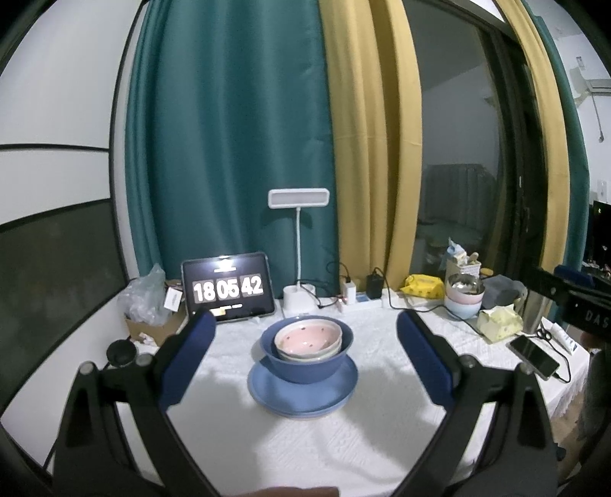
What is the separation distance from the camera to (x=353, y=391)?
331 mm

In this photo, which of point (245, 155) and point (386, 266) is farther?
point (386, 266)

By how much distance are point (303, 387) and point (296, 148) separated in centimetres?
57.8

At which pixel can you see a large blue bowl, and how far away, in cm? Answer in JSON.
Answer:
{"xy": [305, 367], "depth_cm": 33.0}

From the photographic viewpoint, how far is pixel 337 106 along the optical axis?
1.830 ft

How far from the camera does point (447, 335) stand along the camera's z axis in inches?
19.07

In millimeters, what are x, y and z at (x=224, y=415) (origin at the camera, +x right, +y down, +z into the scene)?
(-137, 292, 312)

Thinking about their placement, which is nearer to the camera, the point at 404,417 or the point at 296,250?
the point at 404,417

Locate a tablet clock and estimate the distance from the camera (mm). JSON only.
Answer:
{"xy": [228, 287], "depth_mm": 612}

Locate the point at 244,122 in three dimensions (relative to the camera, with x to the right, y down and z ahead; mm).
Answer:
(-164, -342, 570)

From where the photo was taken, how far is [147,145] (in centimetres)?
51.8

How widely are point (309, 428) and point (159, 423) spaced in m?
0.35

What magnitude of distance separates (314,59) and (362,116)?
0.836 feet

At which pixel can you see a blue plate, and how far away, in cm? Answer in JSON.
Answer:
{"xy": [301, 398], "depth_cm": 34.1}

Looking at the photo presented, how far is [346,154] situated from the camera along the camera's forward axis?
58.8 centimetres

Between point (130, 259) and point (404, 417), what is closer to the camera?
point (404, 417)

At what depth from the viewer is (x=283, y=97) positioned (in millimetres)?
554

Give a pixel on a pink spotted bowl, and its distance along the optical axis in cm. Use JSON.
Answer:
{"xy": [307, 338], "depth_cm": 44.1}

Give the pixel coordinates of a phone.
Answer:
[535, 355]

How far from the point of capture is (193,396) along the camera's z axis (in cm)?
34.1

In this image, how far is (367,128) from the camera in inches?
22.84

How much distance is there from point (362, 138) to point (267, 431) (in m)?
0.65
